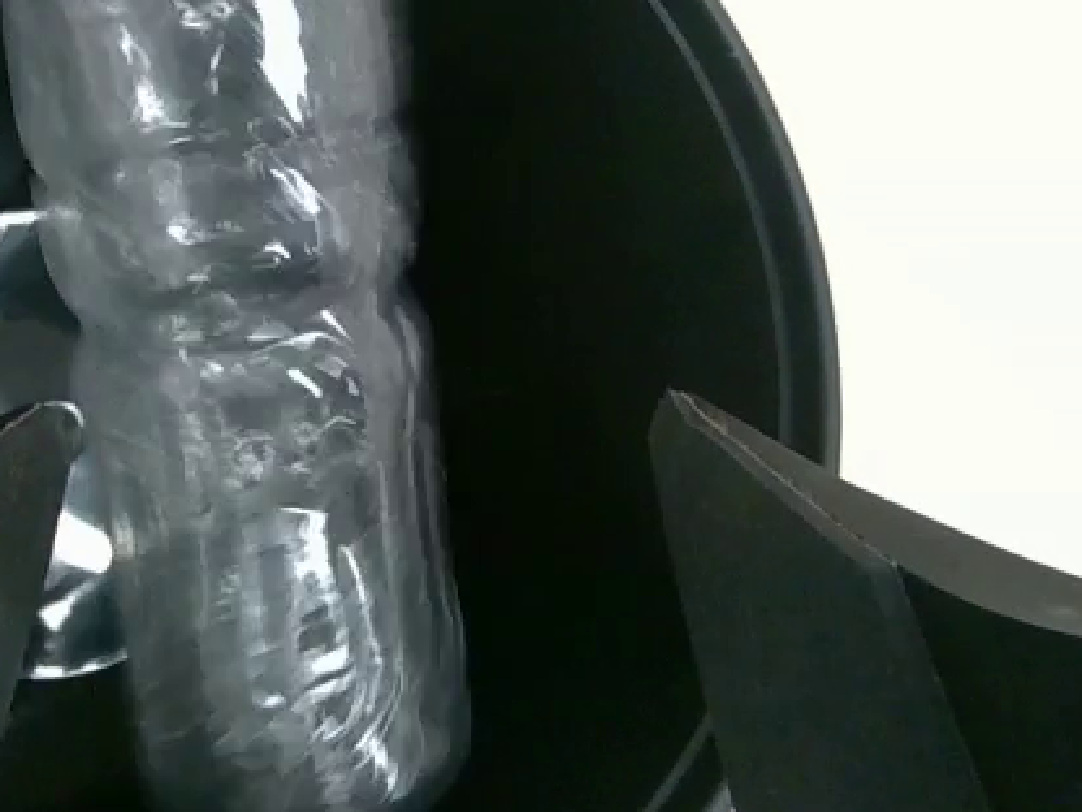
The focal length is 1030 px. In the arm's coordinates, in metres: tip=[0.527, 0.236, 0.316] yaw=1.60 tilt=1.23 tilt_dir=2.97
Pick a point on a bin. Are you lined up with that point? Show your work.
Bin: pixel (700, 178)
Spot straight below the gripper: (243, 465)
Offset right in the image: about 0.098 m
Offset up in the image: about 0.066 m
Image right, in the arm's axes = (cos(yaw), sin(yaw)) = (cos(1.60), sin(1.60)) = (-0.029, 1.000)
Image up, in the arm's axes = (-sin(yaw), cos(yaw)) = (-1.000, -0.029)
Move = offset right * image right + offset up * image up = 0.098 * (-0.029, 1.000) + 0.066 * (-1.000, -0.029) = (-0.069, 0.096) m
Goal = tip + move = (0.527, 0.236) + (-0.069, 0.096) = (0.458, 0.332) m
Length of the move = sqrt((-0.069)^2 + 0.096^2) = 0.118 m
Lined up (within 0.02 m)? 0.118 >= 0.02, so no
